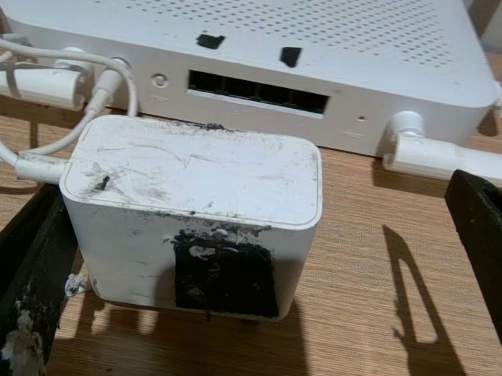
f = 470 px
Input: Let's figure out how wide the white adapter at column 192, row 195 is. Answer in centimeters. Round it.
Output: Approximately 5cm
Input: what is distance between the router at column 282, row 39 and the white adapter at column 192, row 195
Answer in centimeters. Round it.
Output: Approximately 11cm
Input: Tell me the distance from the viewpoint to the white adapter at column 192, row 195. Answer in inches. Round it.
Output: Approximately 4in
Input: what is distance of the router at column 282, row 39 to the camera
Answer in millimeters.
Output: Approximately 182mm
